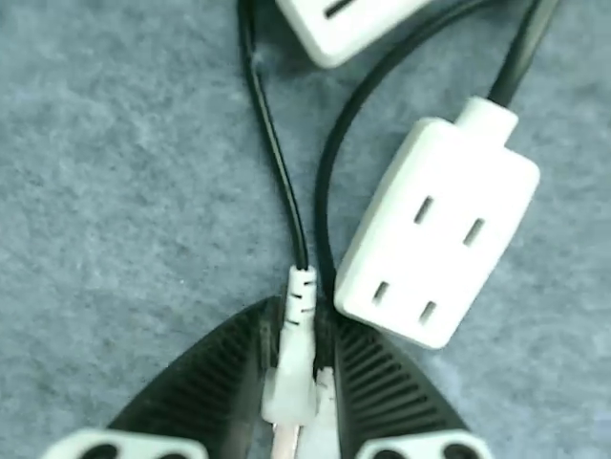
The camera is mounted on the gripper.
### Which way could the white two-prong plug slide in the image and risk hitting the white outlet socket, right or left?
right

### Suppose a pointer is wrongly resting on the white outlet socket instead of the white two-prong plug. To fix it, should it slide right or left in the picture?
left

